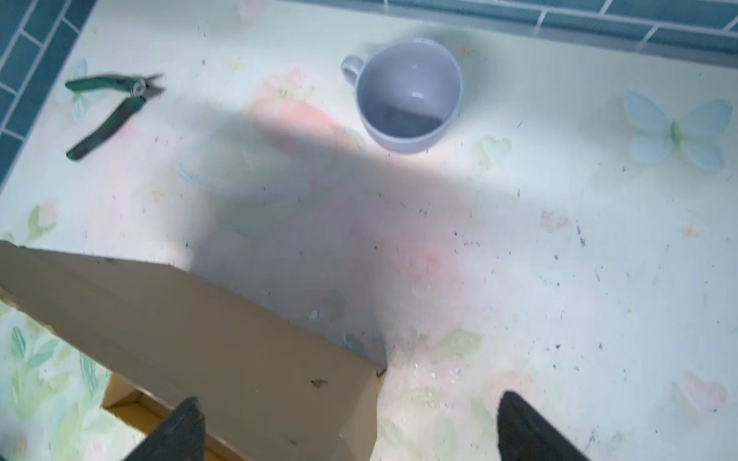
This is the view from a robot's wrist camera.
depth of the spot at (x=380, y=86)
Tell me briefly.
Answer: The spot at (x=380, y=86) is at a depth of 16.4 in.
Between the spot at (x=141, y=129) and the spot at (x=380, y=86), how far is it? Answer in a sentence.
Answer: A string stretched from the spot at (x=380, y=86) to the spot at (x=141, y=129) would measure 15.0 in.
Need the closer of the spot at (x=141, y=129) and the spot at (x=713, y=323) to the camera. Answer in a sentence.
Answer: Out of the spot at (x=141, y=129) and the spot at (x=713, y=323), closest to the camera is the spot at (x=713, y=323).
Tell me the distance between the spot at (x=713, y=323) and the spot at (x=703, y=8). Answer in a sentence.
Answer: In the real scene, the spot at (x=713, y=323) and the spot at (x=703, y=8) are separated by 12.4 in, point to point.
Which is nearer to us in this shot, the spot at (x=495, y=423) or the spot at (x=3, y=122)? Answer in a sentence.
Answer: Between the spot at (x=3, y=122) and the spot at (x=495, y=423), the nearer to the camera turns out to be the spot at (x=495, y=423).
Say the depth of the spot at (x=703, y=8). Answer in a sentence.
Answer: The camera's distance to the spot at (x=703, y=8) comes out to 15.4 in.
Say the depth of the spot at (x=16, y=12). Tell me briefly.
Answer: The spot at (x=16, y=12) sits 19.9 in from the camera.
